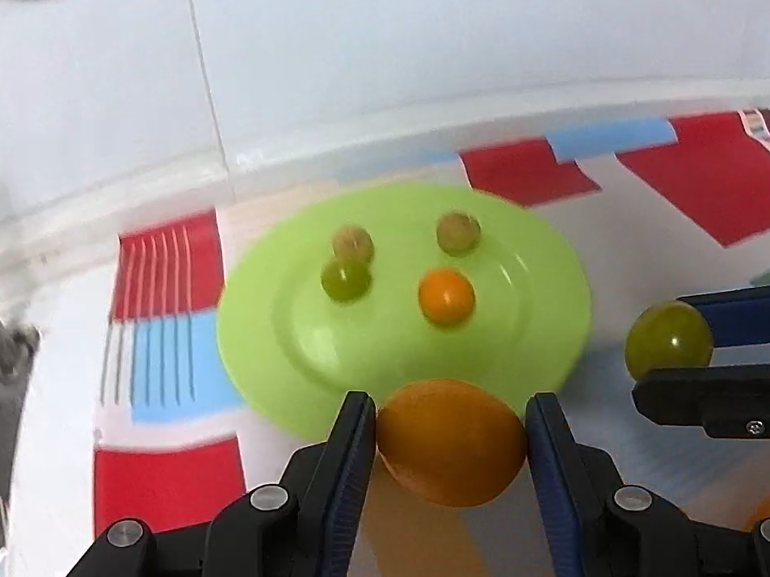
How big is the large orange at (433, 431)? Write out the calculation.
Real span ≈ 3.6 cm
Opposite edges: (386, 401), (511, 481)
Span in pixels = √((511 - 386)² + (481 - 401)²) = 148 px
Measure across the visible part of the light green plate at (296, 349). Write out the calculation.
Real span ≈ 21.5 cm
Opposite edges: (218, 331), (586, 280)
Span in pixels = √((586 - 218)² + (331 - 280)²) = 372 px
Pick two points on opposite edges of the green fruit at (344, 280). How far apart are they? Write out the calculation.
Real span ≈ 3.0 cm
Opposite edges: (321, 280), (371, 280)
Span in pixels = 371 - 321 = 50 px
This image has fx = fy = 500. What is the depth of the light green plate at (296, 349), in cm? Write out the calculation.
Depth = focal length · real span / span in pixels = 500 · 21.5 / 372 = 28.9 cm
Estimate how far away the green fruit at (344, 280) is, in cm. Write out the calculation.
Depth = focal length · real span / span in pixels = 500 · 3.0 / 50 = 30.0 cm
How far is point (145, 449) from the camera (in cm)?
21.1
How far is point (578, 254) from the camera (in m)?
0.34
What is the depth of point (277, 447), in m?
0.23
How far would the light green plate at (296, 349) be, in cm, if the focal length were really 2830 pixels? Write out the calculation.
Depth = focal length · real span / span in pixels = 2830 · 21.5 / 372 = 163.6 cm
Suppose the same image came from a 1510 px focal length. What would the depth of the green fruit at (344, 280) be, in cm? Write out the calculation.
Depth = focal length · real span / span in pixels = 1510 · 3.0 / 50 = 90.6 cm
